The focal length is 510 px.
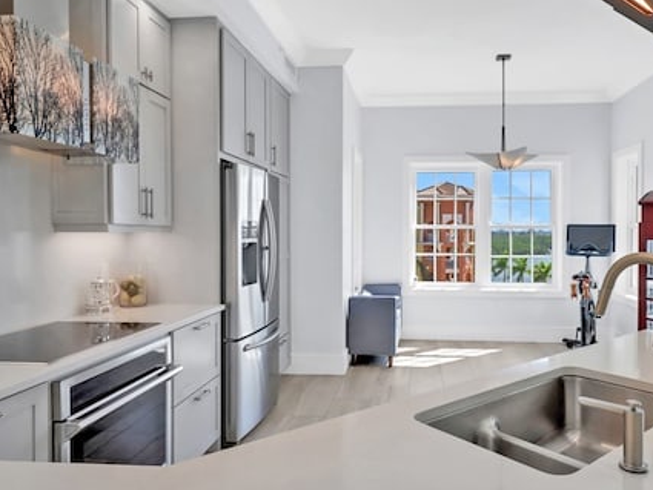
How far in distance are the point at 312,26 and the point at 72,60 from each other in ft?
7.40

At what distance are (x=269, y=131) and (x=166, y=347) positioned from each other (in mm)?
2111

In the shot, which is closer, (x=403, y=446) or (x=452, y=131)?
(x=403, y=446)

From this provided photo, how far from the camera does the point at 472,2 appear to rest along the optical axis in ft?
11.2

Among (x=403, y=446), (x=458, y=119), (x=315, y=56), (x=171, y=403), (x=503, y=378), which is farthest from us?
(x=458, y=119)

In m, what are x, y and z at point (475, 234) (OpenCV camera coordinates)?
(1.78, -0.13, 5.92)

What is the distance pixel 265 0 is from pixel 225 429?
8.98 ft

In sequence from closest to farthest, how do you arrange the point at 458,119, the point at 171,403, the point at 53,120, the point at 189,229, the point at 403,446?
the point at 403,446 → the point at 53,120 → the point at 171,403 → the point at 189,229 → the point at 458,119

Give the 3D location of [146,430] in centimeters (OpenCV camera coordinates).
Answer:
(-73, 76, 218)

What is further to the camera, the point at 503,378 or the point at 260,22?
the point at 260,22

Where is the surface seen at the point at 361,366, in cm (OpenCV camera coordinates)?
(34, 114, 477)

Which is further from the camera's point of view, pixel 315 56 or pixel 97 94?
pixel 315 56

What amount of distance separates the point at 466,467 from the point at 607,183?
220 inches

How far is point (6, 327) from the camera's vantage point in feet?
7.53

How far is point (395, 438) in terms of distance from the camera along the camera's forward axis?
101cm

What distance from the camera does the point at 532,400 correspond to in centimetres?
141

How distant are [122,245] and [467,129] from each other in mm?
4174

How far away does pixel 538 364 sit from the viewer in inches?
61.7

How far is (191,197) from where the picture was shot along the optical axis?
3.06 metres

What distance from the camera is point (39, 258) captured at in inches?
98.3

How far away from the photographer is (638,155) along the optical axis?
4831 millimetres

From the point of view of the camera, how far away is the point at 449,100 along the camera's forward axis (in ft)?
19.0

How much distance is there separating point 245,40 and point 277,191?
1068mm
